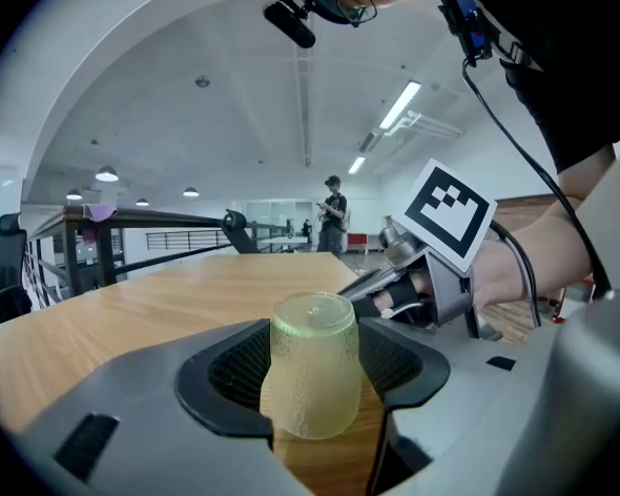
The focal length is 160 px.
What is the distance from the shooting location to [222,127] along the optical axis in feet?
9.252

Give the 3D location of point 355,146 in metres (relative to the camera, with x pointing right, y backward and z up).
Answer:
(1.290, -3.906, 2.859)

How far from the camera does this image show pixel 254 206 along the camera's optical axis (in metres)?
5.484

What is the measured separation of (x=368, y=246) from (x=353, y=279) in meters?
5.717

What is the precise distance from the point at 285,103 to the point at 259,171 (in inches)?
120.51

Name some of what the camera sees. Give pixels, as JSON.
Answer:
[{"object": "cup", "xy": [313, 365]}]

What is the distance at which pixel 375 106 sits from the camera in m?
2.281

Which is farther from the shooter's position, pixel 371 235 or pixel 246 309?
pixel 371 235

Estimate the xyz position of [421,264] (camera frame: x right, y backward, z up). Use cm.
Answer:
(8.7, -10.9, -1.3)

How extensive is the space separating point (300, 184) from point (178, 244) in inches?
206.51

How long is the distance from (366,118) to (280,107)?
1805 mm

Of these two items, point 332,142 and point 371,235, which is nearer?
point 332,142

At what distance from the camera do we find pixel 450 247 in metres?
0.088

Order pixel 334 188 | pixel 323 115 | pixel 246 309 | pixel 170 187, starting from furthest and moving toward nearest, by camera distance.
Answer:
pixel 170 187 → pixel 323 115 → pixel 334 188 → pixel 246 309

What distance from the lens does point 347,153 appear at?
4.352 metres

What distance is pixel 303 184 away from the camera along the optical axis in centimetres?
537.1

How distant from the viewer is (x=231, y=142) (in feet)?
11.381

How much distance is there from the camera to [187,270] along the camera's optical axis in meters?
0.555
